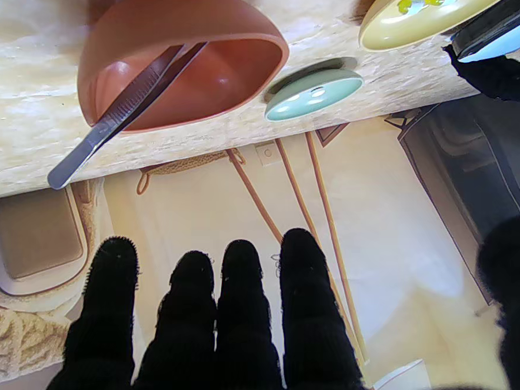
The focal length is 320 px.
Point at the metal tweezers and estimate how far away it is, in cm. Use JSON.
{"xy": [139, 95], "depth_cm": 14.7}
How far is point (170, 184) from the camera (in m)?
0.509
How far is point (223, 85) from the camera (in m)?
0.187
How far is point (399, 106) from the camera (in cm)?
68.7
